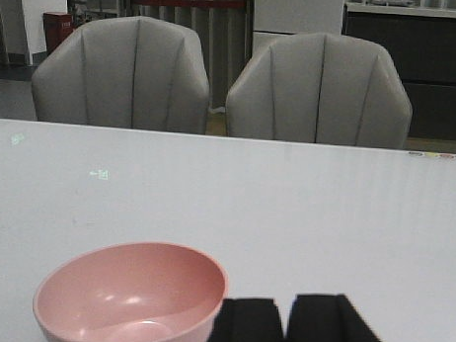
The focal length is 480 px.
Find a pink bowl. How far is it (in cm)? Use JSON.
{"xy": [125, 312], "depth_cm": 40.0}
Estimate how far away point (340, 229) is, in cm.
59.3
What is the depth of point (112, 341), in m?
0.371
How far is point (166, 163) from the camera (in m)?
0.774
